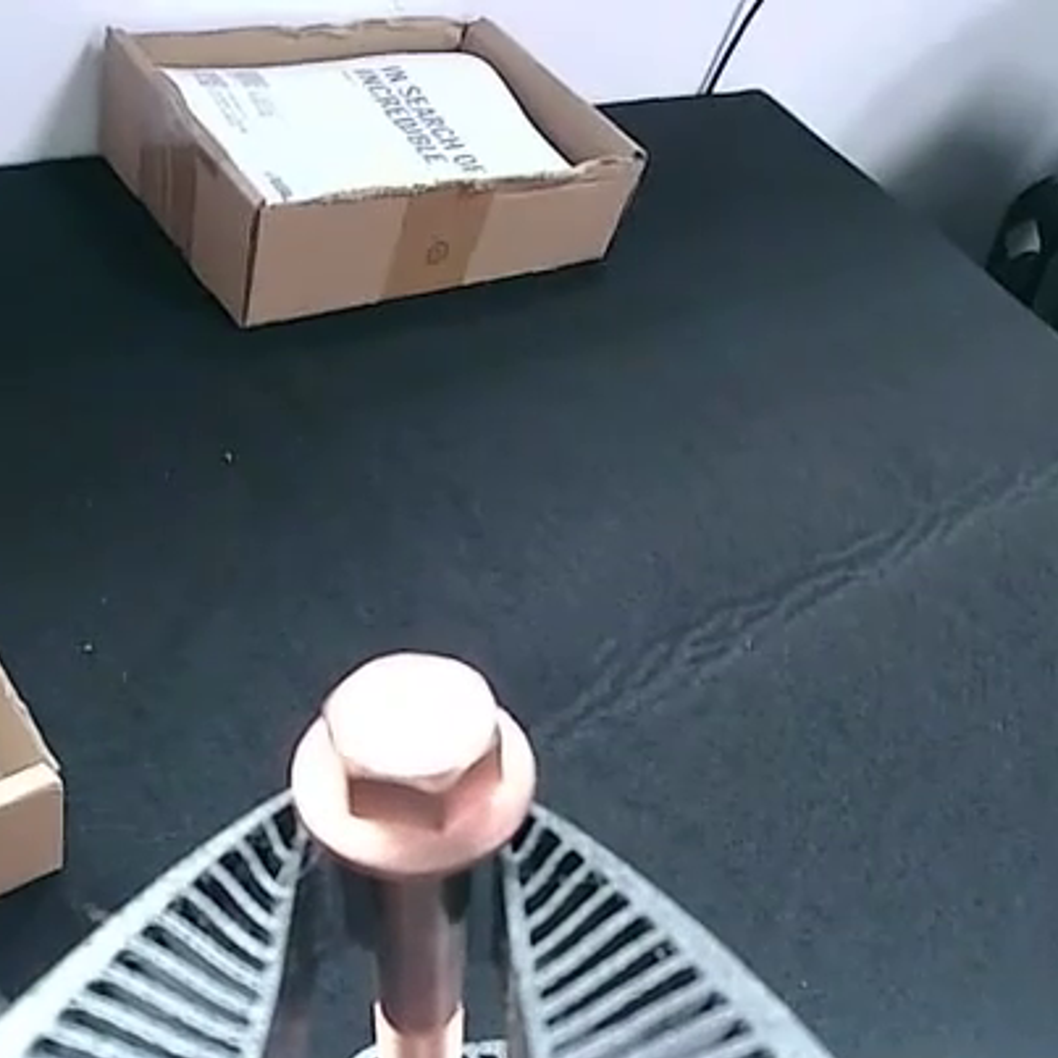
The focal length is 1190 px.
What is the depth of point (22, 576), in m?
0.326
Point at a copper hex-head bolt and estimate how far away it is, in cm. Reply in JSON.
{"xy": [413, 767], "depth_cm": 10.1}
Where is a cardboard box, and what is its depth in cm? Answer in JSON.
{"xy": [290, 261], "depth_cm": 42.1}
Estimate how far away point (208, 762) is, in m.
0.309
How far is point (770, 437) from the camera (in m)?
0.490
